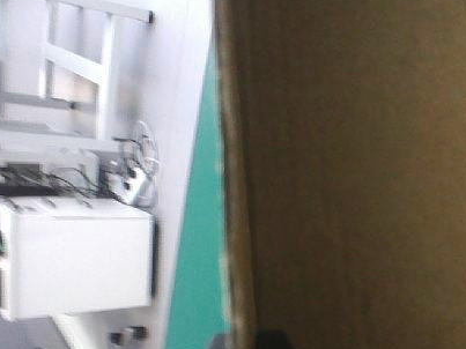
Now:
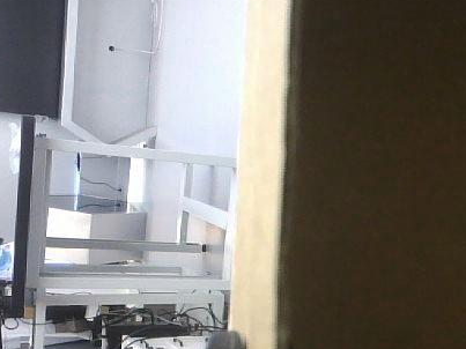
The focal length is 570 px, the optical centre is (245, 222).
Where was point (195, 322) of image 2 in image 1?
[66, 184]
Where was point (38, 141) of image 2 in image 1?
out of view
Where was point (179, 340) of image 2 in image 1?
[50, 201]
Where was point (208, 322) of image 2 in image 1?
[80, 184]
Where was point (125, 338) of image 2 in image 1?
out of view
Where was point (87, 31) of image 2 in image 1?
out of view
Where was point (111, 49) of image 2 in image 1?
out of view
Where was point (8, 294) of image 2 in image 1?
out of view
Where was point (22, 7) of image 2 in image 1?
out of view
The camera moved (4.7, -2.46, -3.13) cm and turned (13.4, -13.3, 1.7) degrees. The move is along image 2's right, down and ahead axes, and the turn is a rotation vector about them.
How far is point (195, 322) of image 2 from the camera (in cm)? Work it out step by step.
In image 1: (66, 184)
Lens distortion: small
With the camera's turn undone = (66, 184) rotated by (-13.4, 13.3, -1.7) degrees = (204, 321)
Disparity in x = 204 - 195 = 9 px, too small to triangulate
Depth ≈ 273.8 cm
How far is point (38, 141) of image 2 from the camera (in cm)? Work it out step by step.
In image 1: out of view, so can't triangulate
Depth ≈ 215.7 cm
